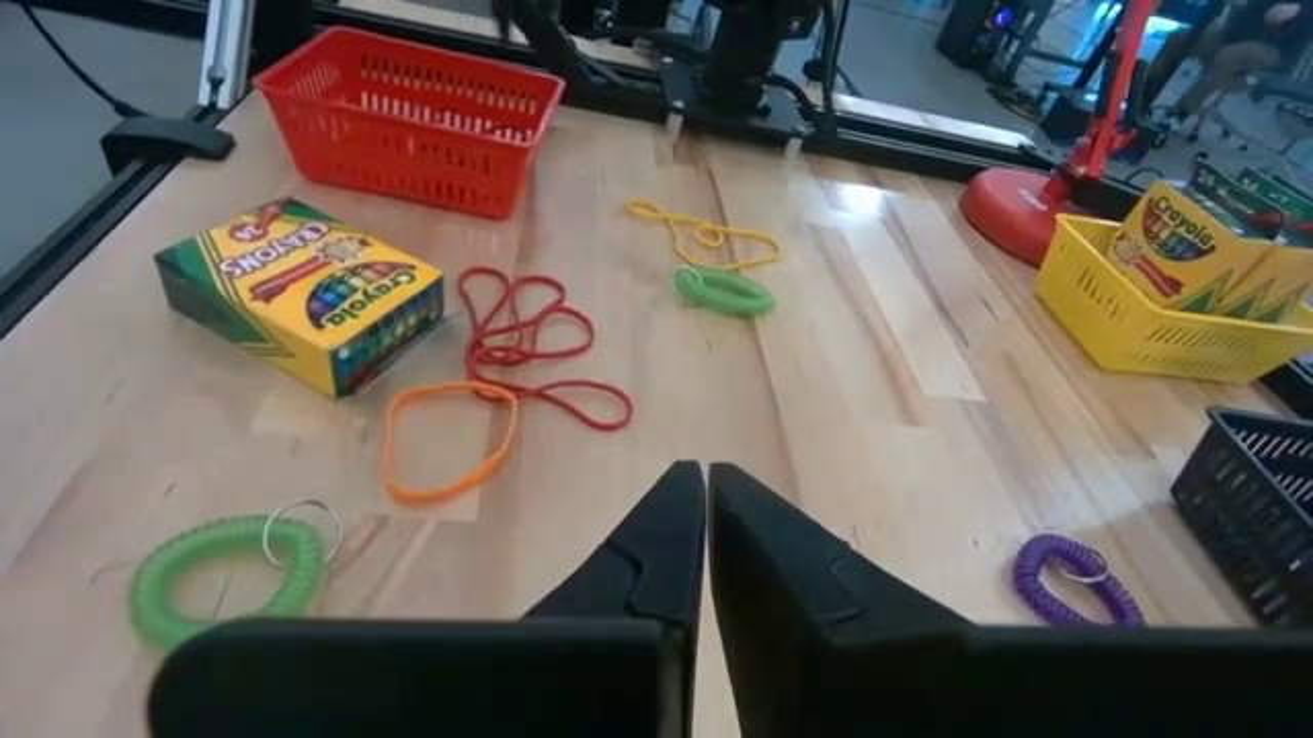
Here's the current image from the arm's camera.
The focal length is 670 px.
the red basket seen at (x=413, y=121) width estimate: 14.8 cm
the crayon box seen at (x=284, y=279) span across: 10.4 cm
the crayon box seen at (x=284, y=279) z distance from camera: 28.4 cm
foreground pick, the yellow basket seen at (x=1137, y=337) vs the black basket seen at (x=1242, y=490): the black basket
